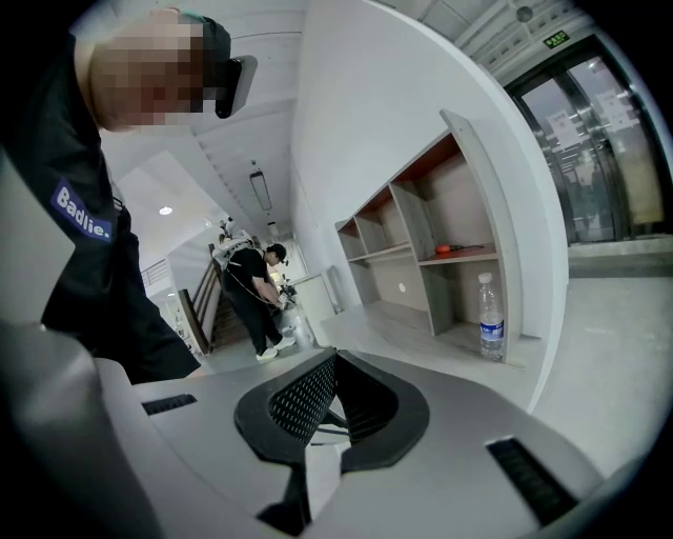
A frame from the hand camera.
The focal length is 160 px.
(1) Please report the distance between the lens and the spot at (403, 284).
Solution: It's about 0.776 m away.
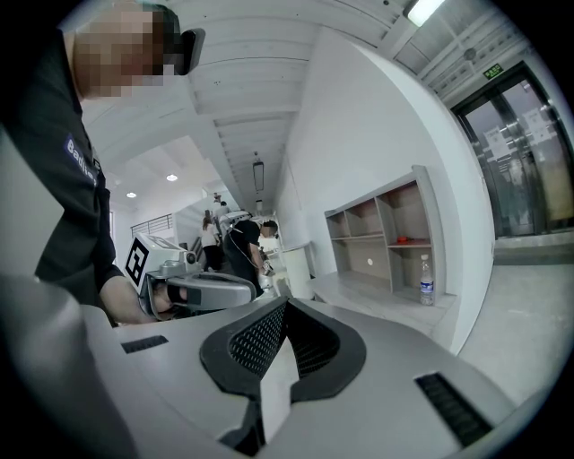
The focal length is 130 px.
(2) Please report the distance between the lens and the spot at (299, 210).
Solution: It's about 2.318 m away.
